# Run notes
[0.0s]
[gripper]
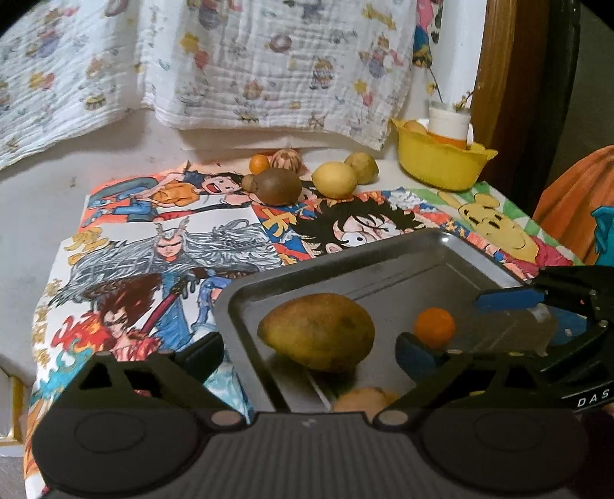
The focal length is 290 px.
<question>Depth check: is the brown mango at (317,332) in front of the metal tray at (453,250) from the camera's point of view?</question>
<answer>Yes</answer>
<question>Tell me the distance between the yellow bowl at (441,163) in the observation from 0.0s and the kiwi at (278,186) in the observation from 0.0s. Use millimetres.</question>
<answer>298 millimetres</answer>
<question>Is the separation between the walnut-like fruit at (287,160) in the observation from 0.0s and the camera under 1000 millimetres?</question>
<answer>Yes</answer>
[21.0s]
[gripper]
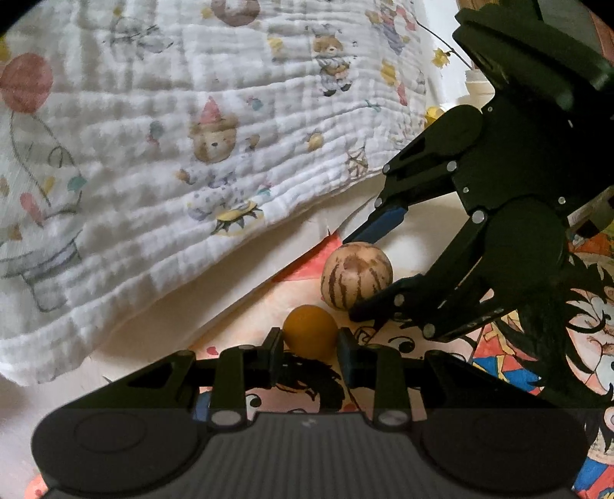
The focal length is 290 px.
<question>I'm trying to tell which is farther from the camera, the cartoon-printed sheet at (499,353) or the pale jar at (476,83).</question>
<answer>The pale jar</answer>
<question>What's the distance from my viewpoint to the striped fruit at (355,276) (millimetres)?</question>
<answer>183 millimetres</answer>
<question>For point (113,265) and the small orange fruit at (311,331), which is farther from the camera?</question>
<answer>The small orange fruit at (311,331)</answer>
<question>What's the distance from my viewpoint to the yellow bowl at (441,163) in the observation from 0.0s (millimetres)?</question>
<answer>439 millimetres</answer>
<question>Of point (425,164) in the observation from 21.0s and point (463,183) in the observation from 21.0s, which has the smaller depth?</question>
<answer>Point (463,183) in the observation from 21.0s</answer>
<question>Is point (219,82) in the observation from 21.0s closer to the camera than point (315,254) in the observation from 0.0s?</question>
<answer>Yes</answer>
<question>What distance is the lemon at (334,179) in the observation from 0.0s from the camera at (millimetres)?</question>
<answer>378 millimetres</answer>
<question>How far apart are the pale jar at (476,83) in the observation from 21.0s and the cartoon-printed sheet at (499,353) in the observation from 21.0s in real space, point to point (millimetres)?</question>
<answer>313 millimetres</answer>
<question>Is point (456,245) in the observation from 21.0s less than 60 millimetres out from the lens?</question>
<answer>No</answer>
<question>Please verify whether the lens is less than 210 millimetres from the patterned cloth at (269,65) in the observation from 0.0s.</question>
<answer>No</answer>
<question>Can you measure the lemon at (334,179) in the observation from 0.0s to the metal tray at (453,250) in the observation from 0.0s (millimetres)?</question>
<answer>185 millimetres</answer>
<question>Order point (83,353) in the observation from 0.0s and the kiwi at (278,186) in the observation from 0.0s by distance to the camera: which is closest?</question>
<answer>Point (83,353) in the observation from 0.0s</answer>
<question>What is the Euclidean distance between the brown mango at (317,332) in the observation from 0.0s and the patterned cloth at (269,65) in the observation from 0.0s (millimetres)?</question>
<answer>401 millimetres</answer>
